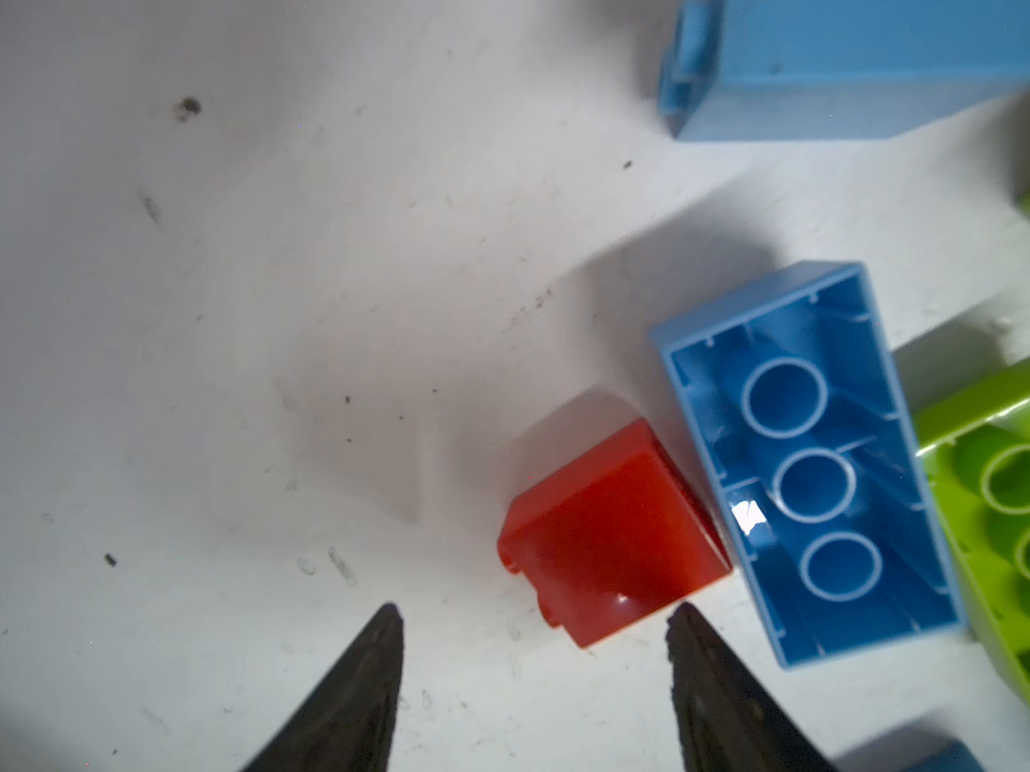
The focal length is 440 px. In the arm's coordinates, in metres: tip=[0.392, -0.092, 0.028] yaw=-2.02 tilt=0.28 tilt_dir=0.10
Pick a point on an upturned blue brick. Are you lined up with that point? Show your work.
Upturned blue brick: at (803, 466)
Where the gripper would land: (534, 607)
Offset right in the image ≈ 0.051 m
Offset up in the image ≈ 0.037 m
Image right, in the arm's axes = (cos(yaw), sin(yaw)) = (cos(-2.02), sin(-2.02)) = (-0.434, -0.901)
Image up, in the arm's axes = (-sin(yaw), cos(yaw)) = (0.901, -0.434)
Move = offset right × image right + offset up × image up = 0.051 × (-0.434, -0.901) + 0.037 × (0.901, -0.434) = (0.011, -0.062) m
Target = tip + move = (0.392, -0.092) + (0.011, -0.062) = (0.403, -0.154) m
Distance to move = √(0.011² + (-0.062)²) = 0.063 m
Lined up (within 0.02 m)? 0.063 ≥ 0.02, so no
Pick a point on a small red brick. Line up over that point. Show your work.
Small red brick: at (615, 534)
Where the gripper would land: (534, 607)
Offset right in the image ≈ 0.017 m
Offset up in the image ≈ 0.019 m
Image right, in the arm's axes = (cos(yaw), sin(yaw)) = (cos(-2.02), sin(-2.02)) = (-0.434, -0.901)
Image up, in the arm's axes = (-sin(yaw), cos(yaw)) = (0.901, -0.434)
Move = offset right × image right + offset up × image up = 0.017 × (-0.434, -0.901) + 0.019 × (0.901, -0.434) = (0.010, -0.024) m
Target = tip + move = (0.392, -0.092) + (0.010, -0.024) = (0.402, -0.116) m
Distance to move = √(0.010² + (-0.024)²) = 0.026 m
Lined up to begin with (within 0.02 m)? 0.026 ≥ 0.02, so no
